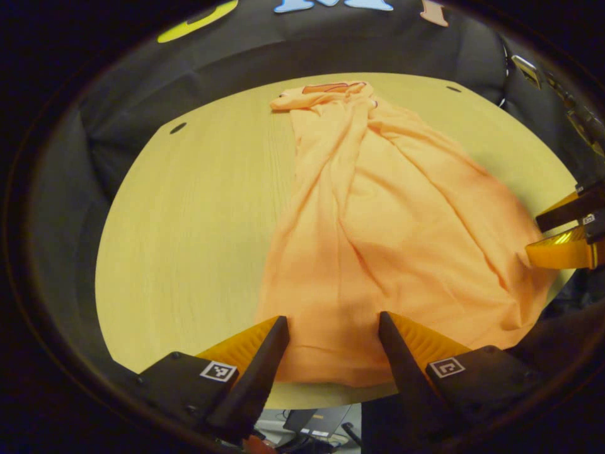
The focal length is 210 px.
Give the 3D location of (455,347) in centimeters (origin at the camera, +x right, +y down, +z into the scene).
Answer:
(7.5, 7.2, 6.3)

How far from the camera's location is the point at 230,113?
0.37m

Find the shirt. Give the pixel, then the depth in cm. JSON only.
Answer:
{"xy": [382, 233], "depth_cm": 16.1}

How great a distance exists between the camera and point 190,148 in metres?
0.31

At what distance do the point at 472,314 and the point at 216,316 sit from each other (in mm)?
224

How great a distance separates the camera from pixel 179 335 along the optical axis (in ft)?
0.49

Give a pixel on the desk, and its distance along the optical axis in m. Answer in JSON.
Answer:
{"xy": [193, 240], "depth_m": 0.200}

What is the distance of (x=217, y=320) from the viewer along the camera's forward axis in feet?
0.50

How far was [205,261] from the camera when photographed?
0.604 feet

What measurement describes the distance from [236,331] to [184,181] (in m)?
0.24

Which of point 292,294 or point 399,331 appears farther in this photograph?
point 292,294

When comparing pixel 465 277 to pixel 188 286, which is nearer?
pixel 465 277

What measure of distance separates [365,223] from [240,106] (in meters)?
0.44

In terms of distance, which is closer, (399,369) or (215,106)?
(399,369)

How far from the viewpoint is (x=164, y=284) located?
18.2 centimetres

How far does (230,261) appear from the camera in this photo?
0.587 feet

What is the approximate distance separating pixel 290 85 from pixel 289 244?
1.744 ft

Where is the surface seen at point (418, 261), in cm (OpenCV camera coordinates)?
(9.3, 3.2, 14.1)

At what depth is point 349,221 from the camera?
171 mm
